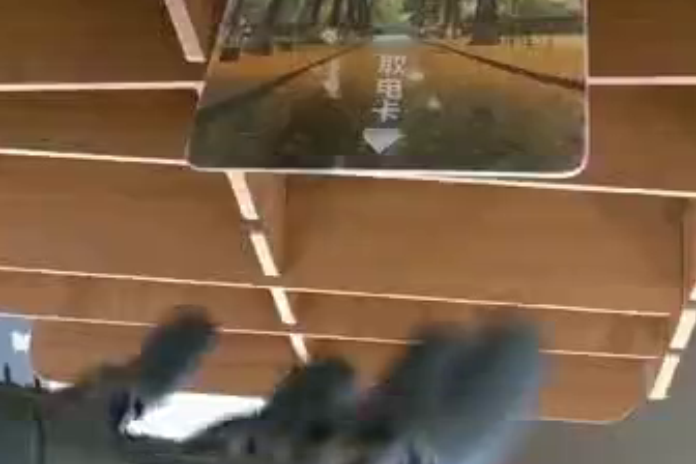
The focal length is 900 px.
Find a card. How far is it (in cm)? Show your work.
Pixel: (398, 65)
Edge pixels: (210, 66), (585, 66)
Size in pixels = 585 - 210 = 375 px
True size ≈ 5.4 cm
Depth = focal length · true size / size in pixels = 900 · 5.4 / 375 = 13.0 cm
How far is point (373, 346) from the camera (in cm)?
24.6
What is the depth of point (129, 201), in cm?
23.4
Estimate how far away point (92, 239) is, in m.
0.232
